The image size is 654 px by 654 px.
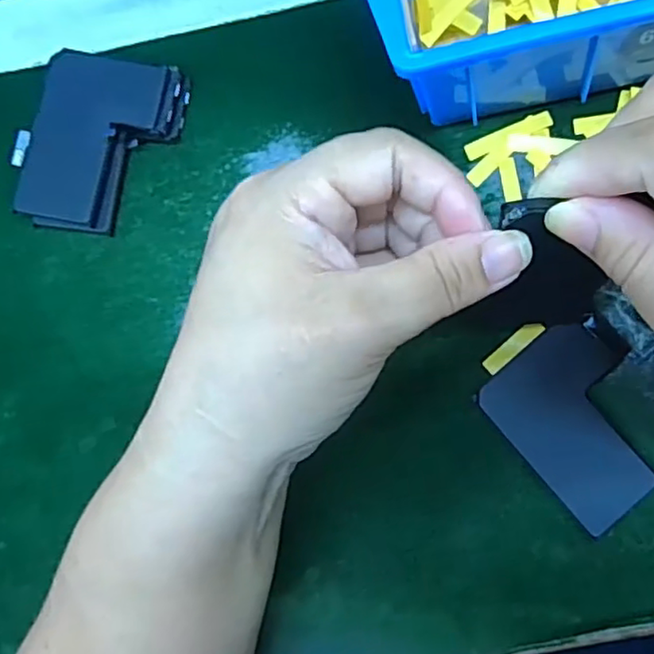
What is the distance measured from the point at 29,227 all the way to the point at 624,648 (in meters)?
0.345

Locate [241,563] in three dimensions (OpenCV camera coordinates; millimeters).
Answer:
(-23, 73, 193)

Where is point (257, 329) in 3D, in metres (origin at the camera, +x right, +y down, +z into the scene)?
(-0.014, 0.001, 0.156)

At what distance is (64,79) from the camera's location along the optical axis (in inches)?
12.34

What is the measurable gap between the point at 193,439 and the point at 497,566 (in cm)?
14.5

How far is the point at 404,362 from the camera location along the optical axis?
260 millimetres

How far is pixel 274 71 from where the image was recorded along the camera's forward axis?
0.296 meters

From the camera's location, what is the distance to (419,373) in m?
0.258

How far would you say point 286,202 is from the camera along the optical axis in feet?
0.543

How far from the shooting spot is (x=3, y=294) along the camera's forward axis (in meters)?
0.310

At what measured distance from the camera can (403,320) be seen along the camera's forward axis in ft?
0.520

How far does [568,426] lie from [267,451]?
13.3cm

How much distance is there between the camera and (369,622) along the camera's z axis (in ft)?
0.806

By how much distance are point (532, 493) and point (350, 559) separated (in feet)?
0.266

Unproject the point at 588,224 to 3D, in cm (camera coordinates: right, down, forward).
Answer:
(6.9, -2.6, 14.8)

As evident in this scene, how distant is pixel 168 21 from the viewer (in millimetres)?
313

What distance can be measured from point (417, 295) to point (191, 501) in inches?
3.15

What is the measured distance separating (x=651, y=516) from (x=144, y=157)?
10.68 inches
